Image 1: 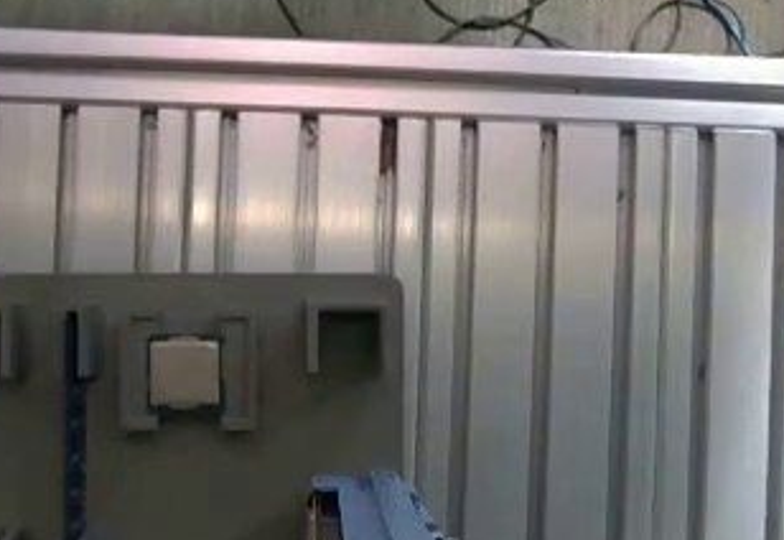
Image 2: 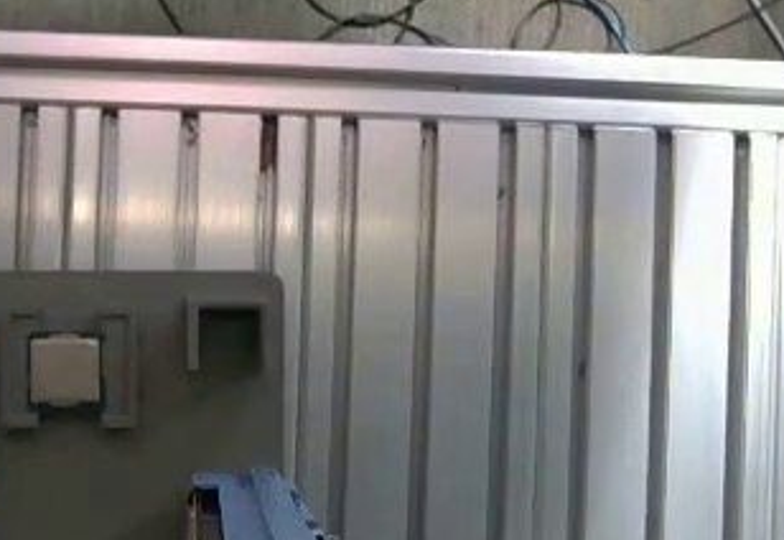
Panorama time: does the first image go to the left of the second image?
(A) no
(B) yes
(B) yes
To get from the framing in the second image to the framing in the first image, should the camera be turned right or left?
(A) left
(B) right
(A) left
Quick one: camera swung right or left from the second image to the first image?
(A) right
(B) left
(B) left
